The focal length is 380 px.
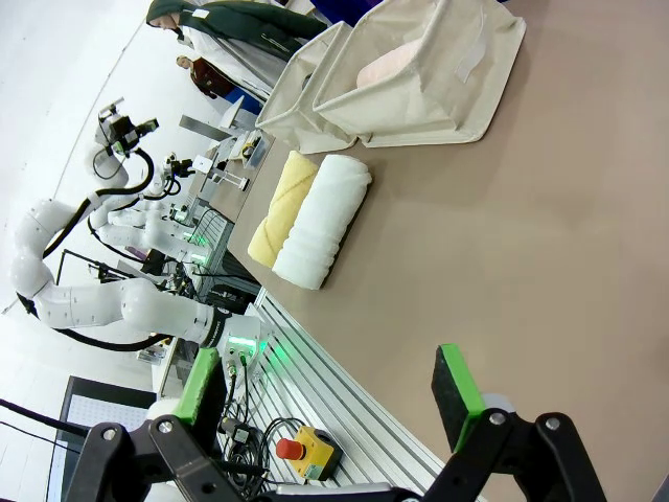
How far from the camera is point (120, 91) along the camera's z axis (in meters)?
4.310

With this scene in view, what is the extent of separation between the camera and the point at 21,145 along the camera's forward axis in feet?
12.004

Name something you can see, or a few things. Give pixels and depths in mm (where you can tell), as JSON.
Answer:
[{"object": "pale pink towel", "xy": [389, 70]}, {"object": "white towel", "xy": [326, 222], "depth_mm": 551}, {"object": "pale yellow towel", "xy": [279, 207], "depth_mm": 703}]

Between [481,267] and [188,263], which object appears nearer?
[481,267]

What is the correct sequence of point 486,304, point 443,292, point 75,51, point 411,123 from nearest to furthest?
point 486,304 → point 443,292 → point 411,123 → point 75,51

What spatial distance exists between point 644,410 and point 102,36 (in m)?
6.000

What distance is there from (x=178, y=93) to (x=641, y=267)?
5.611 m

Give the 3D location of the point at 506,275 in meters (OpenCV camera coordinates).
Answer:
(0.158, 0.015, 0.327)

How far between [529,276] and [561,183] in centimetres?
9.4

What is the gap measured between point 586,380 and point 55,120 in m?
5.742

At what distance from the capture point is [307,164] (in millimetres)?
697

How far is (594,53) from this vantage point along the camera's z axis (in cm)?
30.0

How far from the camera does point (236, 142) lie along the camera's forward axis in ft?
8.529

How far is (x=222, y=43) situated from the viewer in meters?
1.743

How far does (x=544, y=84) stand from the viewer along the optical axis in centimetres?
35.4

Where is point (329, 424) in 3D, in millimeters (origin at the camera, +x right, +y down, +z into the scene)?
(-11, 315, 676)

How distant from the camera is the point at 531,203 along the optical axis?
1.078 feet

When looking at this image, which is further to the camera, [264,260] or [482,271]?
[264,260]
